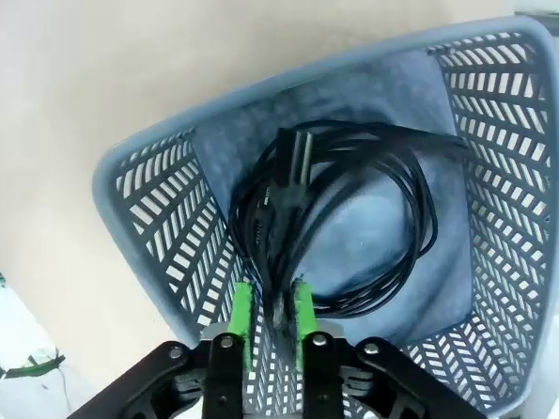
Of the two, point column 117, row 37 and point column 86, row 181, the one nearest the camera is point column 117, row 37.
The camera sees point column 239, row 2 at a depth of 209 millimetres.
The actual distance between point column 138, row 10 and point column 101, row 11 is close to 33 millimetres.
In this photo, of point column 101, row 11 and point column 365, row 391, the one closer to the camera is point column 365, row 391.
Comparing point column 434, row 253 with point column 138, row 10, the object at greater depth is point column 434, row 253.
